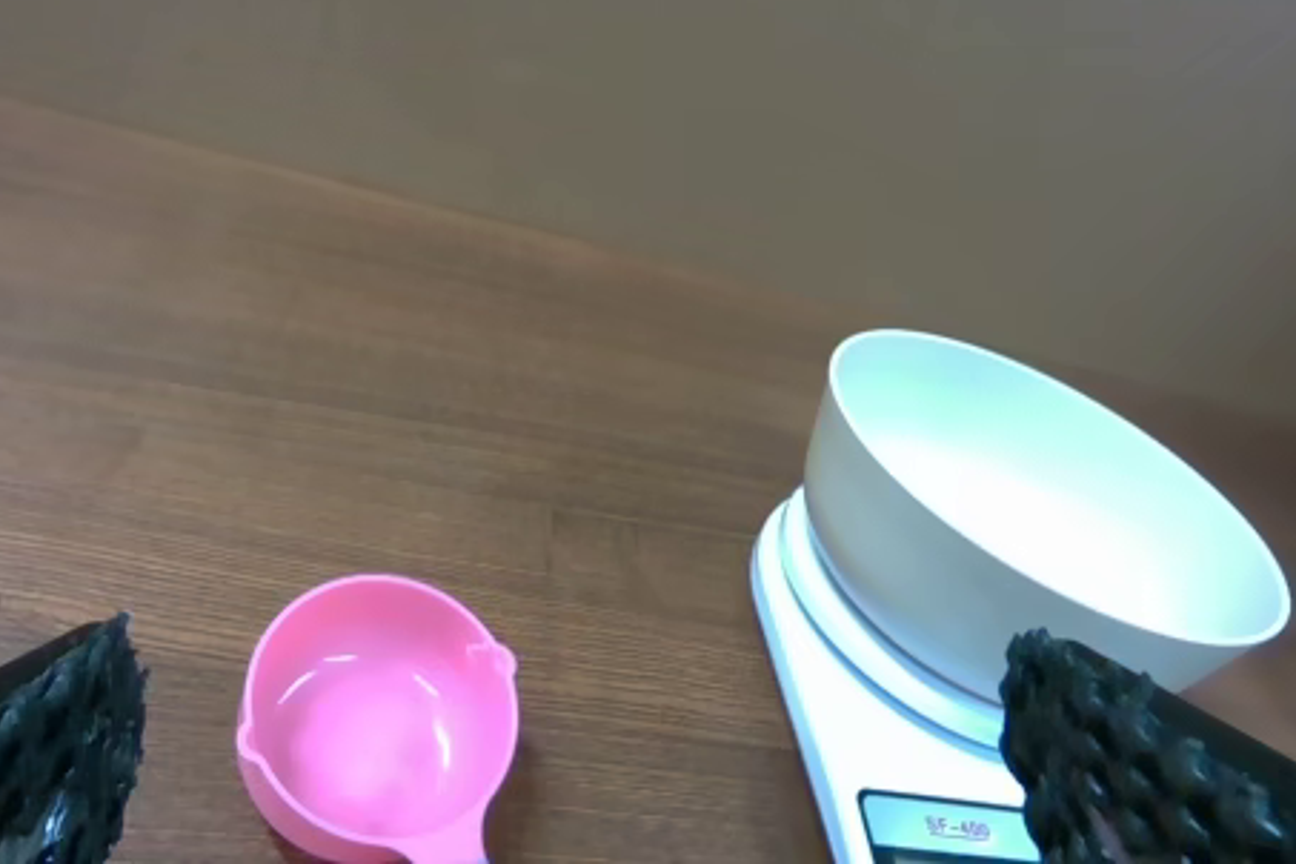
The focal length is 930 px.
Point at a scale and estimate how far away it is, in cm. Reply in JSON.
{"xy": [919, 796], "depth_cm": 28.7}
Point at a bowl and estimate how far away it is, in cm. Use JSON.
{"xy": [1008, 516], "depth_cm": 39.8}
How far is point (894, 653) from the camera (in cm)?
31.3
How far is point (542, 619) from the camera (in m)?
0.33
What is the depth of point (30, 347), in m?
0.37
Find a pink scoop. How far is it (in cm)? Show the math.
Location: (379, 690)
Opposite edges: (241, 719), (516, 719)
Span in pixels = 516 - 241 = 275 px
Physical span ≈ 7.2 cm
Distance = focal length × physical span / span in pixels = 930 × 7.2 / 275 = 24.3 cm
